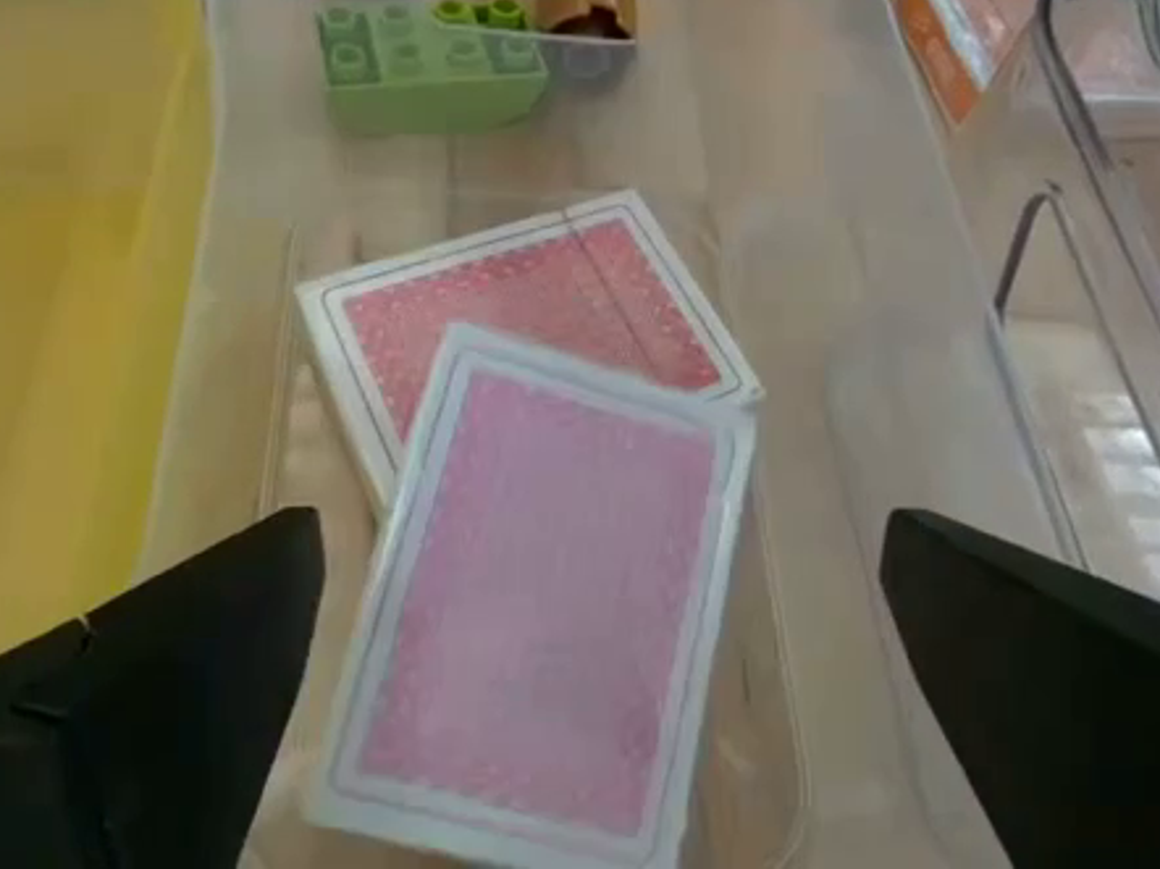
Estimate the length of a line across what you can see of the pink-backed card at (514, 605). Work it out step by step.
True size ≈ 6.4 cm
Endpoints: (375, 569), (710, 657)
Size in the image = √((710 - 375)² + (657 - 569)²) = 346 px
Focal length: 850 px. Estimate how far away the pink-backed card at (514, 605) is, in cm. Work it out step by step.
Distance from the camera = focal length × true size / size in the image = 850 × 6.4 / 346 = 15.7 cm
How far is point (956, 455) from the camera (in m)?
0.222
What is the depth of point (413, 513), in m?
0.154
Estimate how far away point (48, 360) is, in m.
0.201
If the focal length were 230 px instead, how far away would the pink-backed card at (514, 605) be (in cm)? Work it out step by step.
Distance from the camera = focal length × true size / size in the image = 230 × 6.4 / 346 = 4.3 cm
